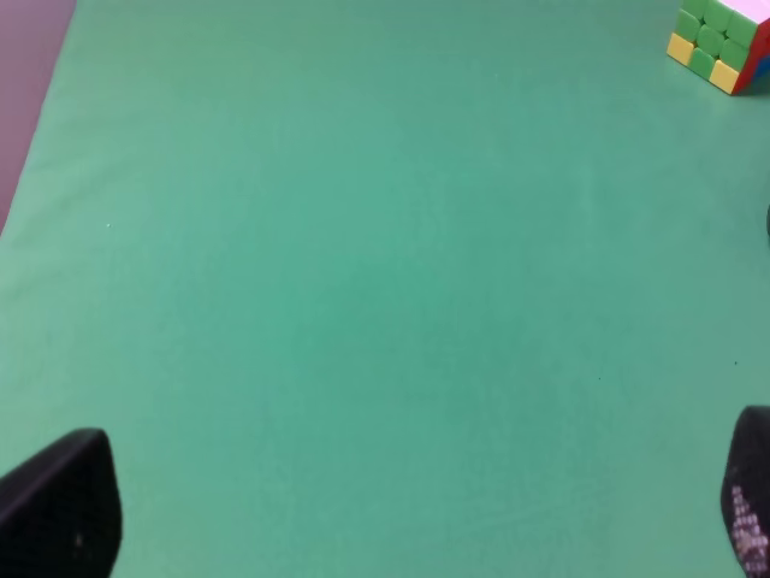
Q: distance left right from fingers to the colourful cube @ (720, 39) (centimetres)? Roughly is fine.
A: 20cm to the right
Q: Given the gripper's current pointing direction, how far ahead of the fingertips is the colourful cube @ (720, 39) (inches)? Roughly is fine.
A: 15in
